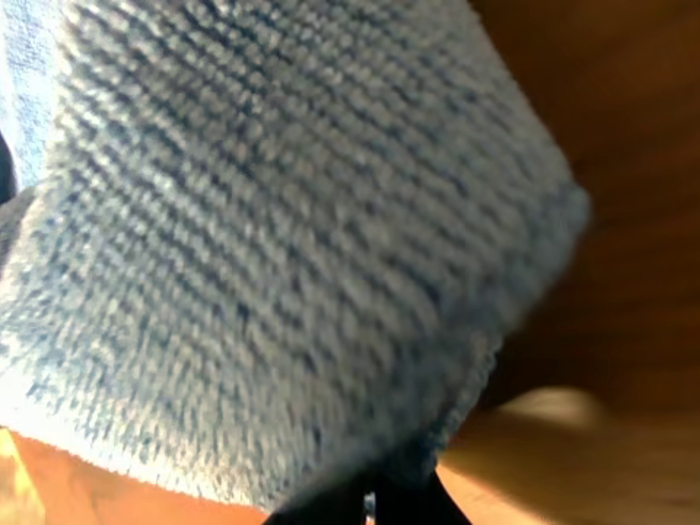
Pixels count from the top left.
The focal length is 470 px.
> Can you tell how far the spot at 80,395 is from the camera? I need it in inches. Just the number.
3.4
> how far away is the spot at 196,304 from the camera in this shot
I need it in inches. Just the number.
2.9
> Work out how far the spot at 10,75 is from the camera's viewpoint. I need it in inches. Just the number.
7.2
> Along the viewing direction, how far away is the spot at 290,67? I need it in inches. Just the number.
2.8
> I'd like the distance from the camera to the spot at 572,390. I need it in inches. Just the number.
2.7
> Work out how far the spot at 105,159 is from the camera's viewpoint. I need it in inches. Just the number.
2.9
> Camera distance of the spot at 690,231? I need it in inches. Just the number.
2.0
